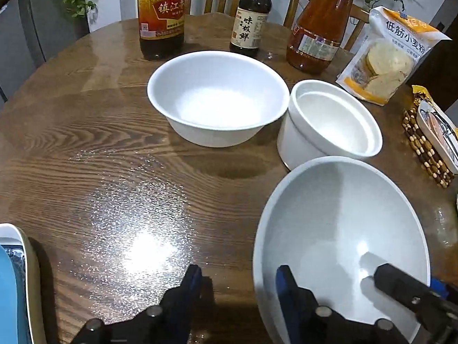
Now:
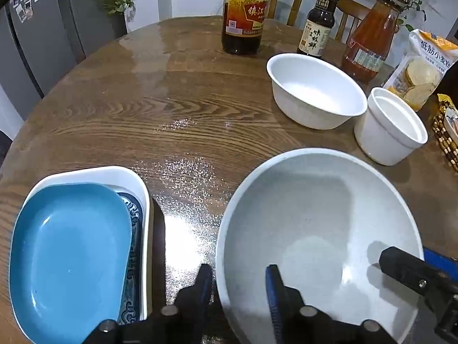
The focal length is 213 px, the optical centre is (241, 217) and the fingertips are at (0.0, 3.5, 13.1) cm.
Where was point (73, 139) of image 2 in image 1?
out of view
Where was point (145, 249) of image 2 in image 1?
[27, 301]
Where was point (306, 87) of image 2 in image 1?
[209, 94]
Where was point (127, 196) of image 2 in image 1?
[21, 248]
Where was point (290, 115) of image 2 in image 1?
[183, 135]
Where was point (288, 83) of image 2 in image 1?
[183, 94]
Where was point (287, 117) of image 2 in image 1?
[182, 137]
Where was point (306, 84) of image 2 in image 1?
[210, 90]
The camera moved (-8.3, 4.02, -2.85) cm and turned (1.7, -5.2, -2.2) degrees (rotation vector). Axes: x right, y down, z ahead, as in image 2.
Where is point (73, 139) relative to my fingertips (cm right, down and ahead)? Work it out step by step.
Same point in image 1: out of view, so can't triangulate
Depth ≈ 18.2 cm
Right of the camera ≈ -20.1 cm
Down from the camera ≈ -9.3 cm
From the fingertips = (right, down, depth) - fingertips = (-20.1, -9.3, 18.2) - (0.0, 3.5, 13.1) = (-20.1, -12.8, 5.1) cm
Between the fingers? no
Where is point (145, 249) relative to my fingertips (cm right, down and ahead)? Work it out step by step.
Same point in image 1: (27, 301)
Lens distortion: too large to triangulate
Depth ≈ 12.3 cm
Right of the camera ≈ -6.1 cm
Down from the camera ≈ 2.0 cm
From the fingertips = (right, down, depth) - fingertips = (-6.1, 2.0, 12.3) - (0.0, 3.5, 13.1) = (-6.1, -1.5, -0.8) cm
Between the fingers? no
